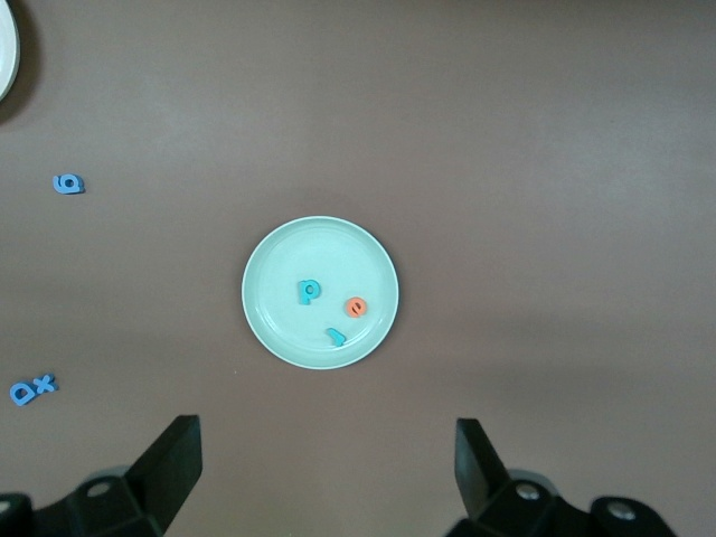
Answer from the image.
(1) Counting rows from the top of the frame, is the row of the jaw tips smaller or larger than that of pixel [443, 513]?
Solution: smaller
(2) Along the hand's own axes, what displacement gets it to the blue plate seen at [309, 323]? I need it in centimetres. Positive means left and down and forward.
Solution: [+5, +6, +41]
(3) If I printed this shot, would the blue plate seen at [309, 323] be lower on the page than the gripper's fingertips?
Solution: no
